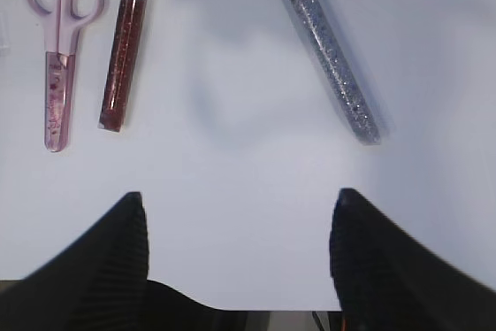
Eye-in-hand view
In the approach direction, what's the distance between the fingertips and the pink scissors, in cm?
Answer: Ignoring sideways offset, the pink scissors are ahead of the fingertips along the gripper's pointing direction by 18.1 centimetres.
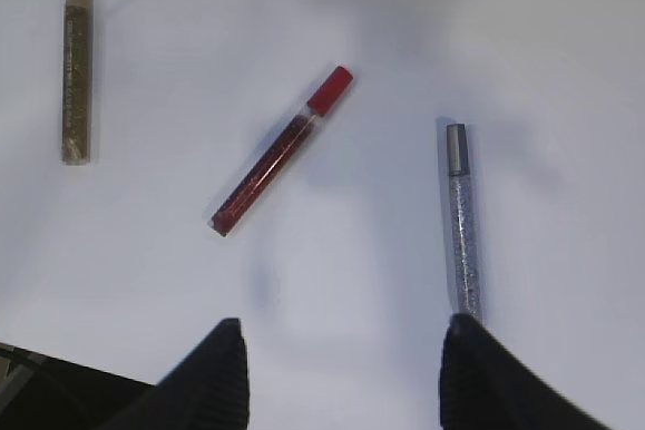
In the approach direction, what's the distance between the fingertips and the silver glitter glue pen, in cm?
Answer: Ignoring sideways offset, the silver glitter glue pen is ahead of the fingertips along the gripper's pointing direction by 22.3 centimetres.
